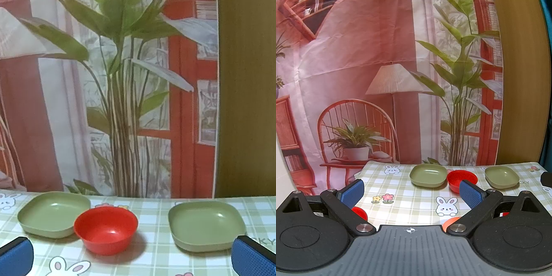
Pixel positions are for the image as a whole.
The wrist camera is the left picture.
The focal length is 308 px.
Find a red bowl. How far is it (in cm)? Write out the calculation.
Location: (106, 229)
Endpoints: (74, 224), (133, 235)
Size in pixels = sqrt((133 - 74)**2 + (235 - 224)**2) = 60 px
True size ~ 11.4 cm
Distance from the camera = focal length * true size / size in pixels = 308 * 11.4 / 60 = 58.5 cm
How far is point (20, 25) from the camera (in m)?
0.59
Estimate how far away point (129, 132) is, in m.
0.71
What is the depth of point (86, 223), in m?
0.58
